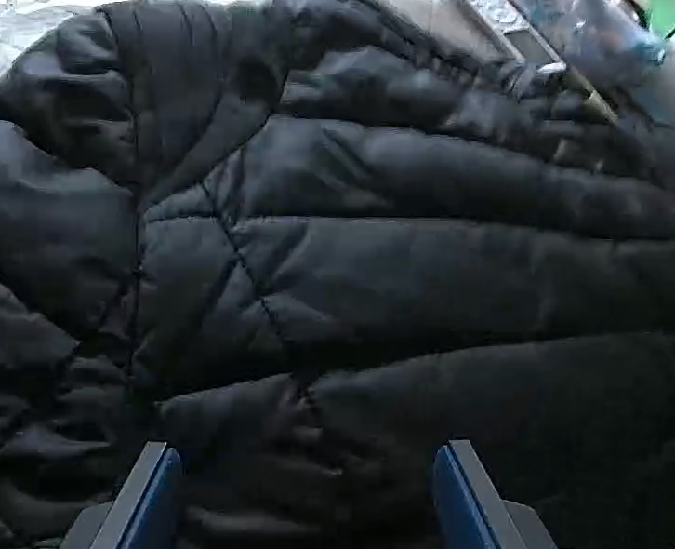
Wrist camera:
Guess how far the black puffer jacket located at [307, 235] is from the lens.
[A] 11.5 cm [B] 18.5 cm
[B] 18.5 cm

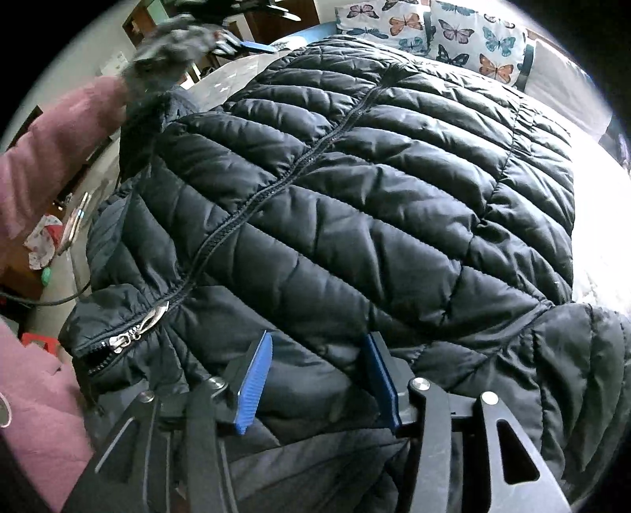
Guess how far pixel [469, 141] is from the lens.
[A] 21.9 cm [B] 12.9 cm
[A] 21.9 cm

